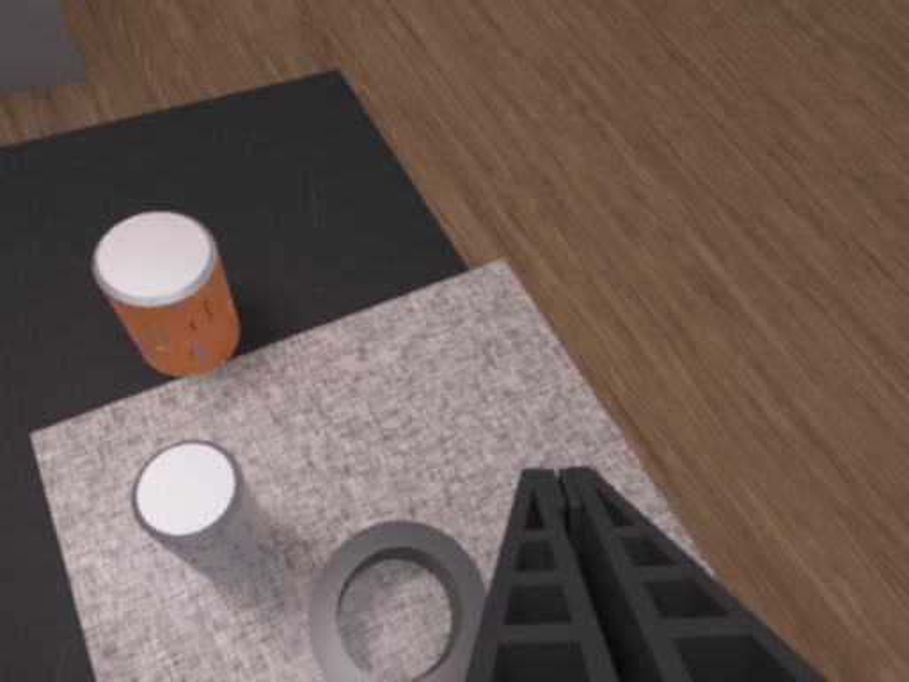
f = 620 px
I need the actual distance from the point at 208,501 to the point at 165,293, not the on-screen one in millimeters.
145
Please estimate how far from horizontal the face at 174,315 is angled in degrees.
90
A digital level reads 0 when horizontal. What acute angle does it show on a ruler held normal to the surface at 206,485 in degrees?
90
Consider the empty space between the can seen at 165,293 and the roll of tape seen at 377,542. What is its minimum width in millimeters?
173
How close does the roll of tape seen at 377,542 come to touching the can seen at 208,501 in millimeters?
43
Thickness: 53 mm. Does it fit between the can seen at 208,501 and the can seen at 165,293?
Yes.
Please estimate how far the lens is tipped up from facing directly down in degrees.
30
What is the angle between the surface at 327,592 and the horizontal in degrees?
1
